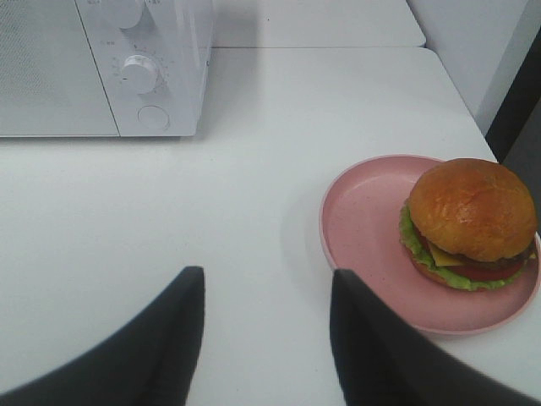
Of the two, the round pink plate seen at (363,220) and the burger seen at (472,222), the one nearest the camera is the burger.
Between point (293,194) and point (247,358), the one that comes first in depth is point (247,358).
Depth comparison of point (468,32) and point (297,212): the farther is point (468,32).
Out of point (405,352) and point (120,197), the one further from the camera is point (120,197).
